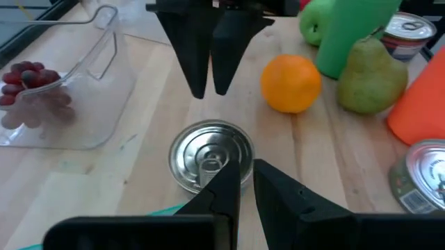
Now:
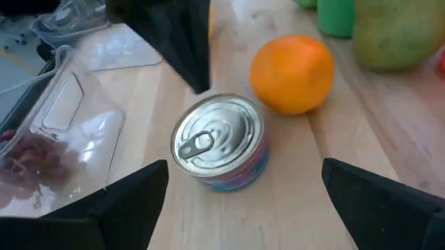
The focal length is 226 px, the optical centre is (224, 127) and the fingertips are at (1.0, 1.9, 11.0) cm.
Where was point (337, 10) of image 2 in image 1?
[334, 56]
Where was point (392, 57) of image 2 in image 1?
[359, 103]
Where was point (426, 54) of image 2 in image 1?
[380, 109]
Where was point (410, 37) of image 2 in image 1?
[374, 94]
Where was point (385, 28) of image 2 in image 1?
[361, 83]
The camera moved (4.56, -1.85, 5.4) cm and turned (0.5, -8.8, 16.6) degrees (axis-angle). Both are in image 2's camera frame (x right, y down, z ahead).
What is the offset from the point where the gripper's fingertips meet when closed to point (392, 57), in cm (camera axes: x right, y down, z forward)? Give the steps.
In image 1: (359, 103)
Lens distortion: small
Corrected for the turn = (359, 103) rotated by (-0.5, 8.8, -16.6) degrees = (396, 55)
Shift in x = 396 − 392 = 4 px, too small to triangulate
Depth ≈ 19.8 cm
Right of the camera ≈ 14.9 cm
Down from the camera ≈ -6.3 cm
Offset = (right, down, depth) − fingertips = (14.9, -6.3, 19.8) − (1.0, 1.9, 11.0) = (13.9, -8.2, 8.8) cm
If I closed now, would that point be between the fingertips? no
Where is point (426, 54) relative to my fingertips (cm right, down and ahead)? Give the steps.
In image 1: (380, 109)
Lens distortion: small
Corrected for the turn = (380, 109) rotated by (-0.5, 8.8, -16.6) degrees = (423, 54)
Shift in x = 423 − 426 = -3 px, too small to triangulate
Depth ≈ 18.7 cm
Right of the camera ≈ 17.0 cm
Down from the camera ≈ -6.1 cm
Offset = (right, down, depth) − fingertips = (17.0, -6.1, 18.7) − (1.0, 1.9, 11.0) = (16.0, -8.0, 7.7) cm
If I closed now, would that point be between the fingertips? no
